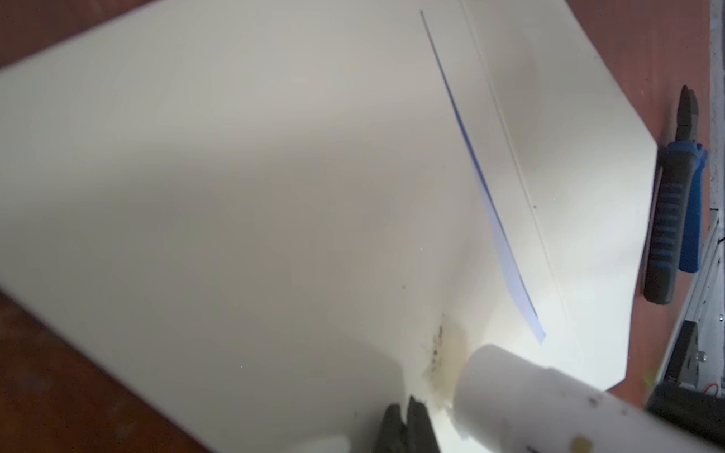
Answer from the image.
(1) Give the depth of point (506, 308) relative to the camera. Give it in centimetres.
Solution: 12.6 centimeters
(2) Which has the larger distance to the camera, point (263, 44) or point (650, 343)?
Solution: point (650, 343)
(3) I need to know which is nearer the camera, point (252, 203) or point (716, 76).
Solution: point (252, 203)
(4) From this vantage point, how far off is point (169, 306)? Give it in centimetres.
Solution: 6.6 centimeters
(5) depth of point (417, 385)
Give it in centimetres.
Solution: 10.3 centimeters
